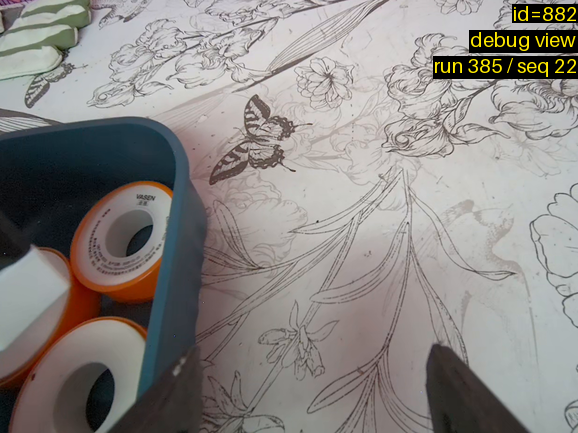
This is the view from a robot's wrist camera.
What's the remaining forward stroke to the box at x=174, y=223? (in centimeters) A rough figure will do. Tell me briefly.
7 centimetres from the fingertips.
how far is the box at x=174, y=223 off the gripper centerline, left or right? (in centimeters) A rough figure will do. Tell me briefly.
7 centimetres to the left.
